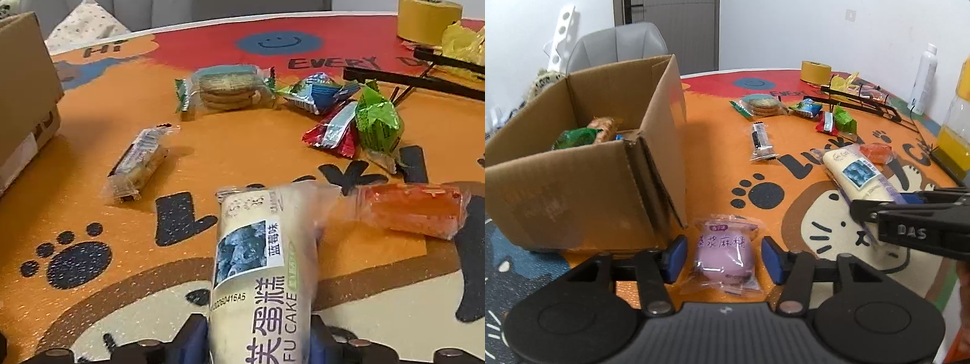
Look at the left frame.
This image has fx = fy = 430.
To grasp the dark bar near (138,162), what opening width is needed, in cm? About 2.2 cm
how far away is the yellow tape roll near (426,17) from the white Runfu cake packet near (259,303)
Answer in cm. About 43.6 cm
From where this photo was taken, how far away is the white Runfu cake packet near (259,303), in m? About 0.130 m
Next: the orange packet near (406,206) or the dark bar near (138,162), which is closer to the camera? The orange packet
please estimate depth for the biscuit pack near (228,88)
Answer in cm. About 31.2 cm
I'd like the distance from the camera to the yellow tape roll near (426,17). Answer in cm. About 41.9 cm
